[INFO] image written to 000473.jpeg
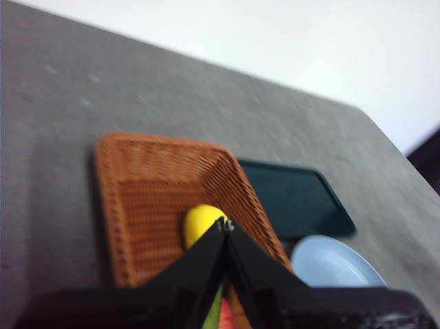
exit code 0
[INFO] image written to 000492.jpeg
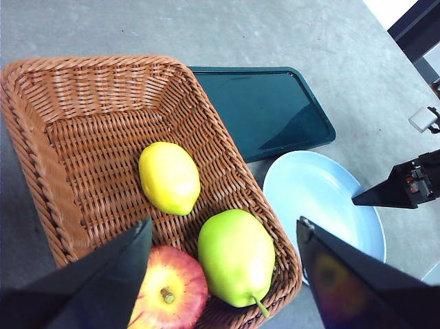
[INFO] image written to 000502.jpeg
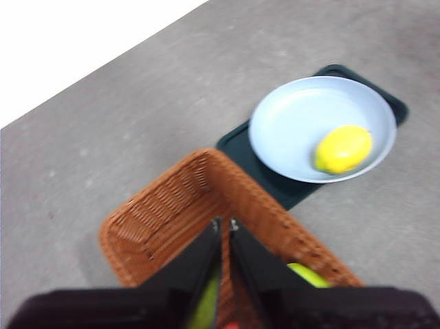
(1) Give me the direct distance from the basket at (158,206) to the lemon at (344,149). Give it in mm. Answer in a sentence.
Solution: The 3D distance between the basket at (158,206) and the lemon at (344,149) comes to 262 millimetres.
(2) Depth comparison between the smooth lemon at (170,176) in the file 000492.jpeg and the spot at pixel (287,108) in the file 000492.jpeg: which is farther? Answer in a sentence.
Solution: Of the smooth lemon at (170,176) in the file 000492.jpeg and the spot at pixel (287,108) in the file 000492.jpeg, the one sitting further away is the spot at pixel (287,108) in the file 000492.jpeg.
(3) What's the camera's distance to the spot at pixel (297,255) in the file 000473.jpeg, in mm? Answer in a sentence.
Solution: The depth of the spot at pixel (297,255) in the file 000473.jpeg is 451 millimetres.
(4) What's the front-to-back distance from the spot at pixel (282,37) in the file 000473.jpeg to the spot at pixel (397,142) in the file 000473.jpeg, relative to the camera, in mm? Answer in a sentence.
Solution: Subtracting the depth of the spot at pixel (282,37) in the file 000473.jpeg from that of the spot at pixel (397,142) in the file 000473.jpeg gives 641 millimetres.
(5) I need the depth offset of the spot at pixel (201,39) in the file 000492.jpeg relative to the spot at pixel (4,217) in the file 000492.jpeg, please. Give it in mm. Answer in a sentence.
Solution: The depth gap between the spot at pixel (4,217) in the file 000492.jpeg and the farther spot at pixel (201,39) in the file 000492.jpeg is 241 millimetres.
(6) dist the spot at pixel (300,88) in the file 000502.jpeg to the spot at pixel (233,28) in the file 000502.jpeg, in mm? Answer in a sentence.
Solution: The spot at pixel (233,28) in the file 000502.jpeg lies at a distance from the spot at pixel (300,88) in the file 000502.jpeg of about 242 millimetres.
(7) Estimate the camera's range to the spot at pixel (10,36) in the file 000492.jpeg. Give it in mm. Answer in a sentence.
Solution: The camera sees the spot at pixel (10,36) in the file 000492.jpeg at a depth of 354 millimetres.
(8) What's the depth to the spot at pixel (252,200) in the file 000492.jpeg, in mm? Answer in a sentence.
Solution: From where the picture was taken, the spot at pixel (252,200) in the file 000492.jpeg is about 327 millimetres away.
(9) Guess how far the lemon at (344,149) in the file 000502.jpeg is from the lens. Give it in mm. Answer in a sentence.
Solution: The lemon at (344,149) in the file 000502.jpeg appears at a camera distance of 407 millimetres.
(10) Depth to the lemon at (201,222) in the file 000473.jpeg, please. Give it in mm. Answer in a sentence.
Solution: The lemon at (201,222) in the file 000473.jpeg appears at a camera distance of 345 millimetres.
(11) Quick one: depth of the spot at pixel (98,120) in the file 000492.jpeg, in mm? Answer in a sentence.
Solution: From the lens, the spot at pixel (98,120) in the file 000492.jpeg is about 344 millimetres away.
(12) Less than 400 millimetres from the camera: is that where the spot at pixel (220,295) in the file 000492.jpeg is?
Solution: Yes.
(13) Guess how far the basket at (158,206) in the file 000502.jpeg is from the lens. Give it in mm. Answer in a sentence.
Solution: The distance between the lens and the basket at (158,206) in the file 000502.jpeg is 437 millimetres.
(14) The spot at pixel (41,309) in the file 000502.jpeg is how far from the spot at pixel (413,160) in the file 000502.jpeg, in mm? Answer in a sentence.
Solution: The real-world distance between the spot at pixel (413,160) in the file 000502.jpeg and the spot at pixel (41,309) in the file 000502.jpeg is approximately 480 millimetres.
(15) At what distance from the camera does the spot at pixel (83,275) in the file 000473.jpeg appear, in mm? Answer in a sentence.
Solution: The camera depth at the spot at pixel (83,275) in the file 000473.jpeg is 305 millimetres.
